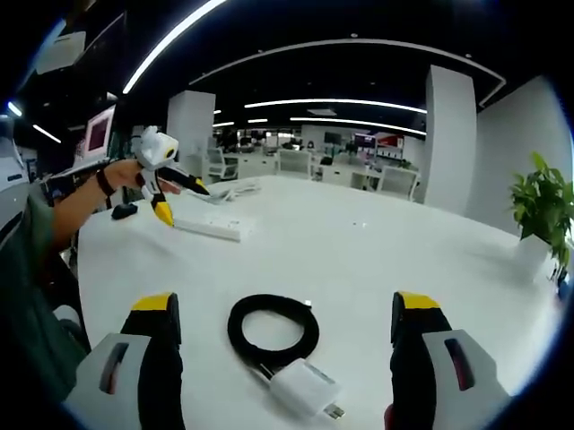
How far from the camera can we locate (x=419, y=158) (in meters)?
4.267

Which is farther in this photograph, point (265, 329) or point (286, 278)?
point (286, 278)

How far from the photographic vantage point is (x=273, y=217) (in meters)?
0.528

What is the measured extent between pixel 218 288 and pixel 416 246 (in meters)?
0.461

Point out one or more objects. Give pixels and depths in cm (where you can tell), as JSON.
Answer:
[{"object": "charger", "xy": [305, 387]}, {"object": "strip", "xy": [213, 227], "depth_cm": 43.2}, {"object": "coiled black cord", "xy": [272, 330]}]

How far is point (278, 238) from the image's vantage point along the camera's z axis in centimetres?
41.7

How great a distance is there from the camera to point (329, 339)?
6.82 inches

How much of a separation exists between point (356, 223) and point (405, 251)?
0.171 m

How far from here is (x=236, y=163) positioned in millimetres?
3295

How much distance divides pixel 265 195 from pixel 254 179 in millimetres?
372

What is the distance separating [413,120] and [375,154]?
5.171 ft

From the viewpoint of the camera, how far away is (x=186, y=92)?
3.579 meters

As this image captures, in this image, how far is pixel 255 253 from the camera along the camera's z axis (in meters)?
0.350

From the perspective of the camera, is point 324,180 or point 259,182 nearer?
point 259,182

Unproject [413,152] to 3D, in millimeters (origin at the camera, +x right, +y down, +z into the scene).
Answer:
(3652, -1787, 4310)

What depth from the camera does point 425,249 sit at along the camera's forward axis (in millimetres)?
388

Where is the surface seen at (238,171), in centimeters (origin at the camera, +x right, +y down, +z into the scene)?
(-85.2, -77.3, 322.3)

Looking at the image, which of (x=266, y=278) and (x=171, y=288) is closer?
(x=171, y=288)
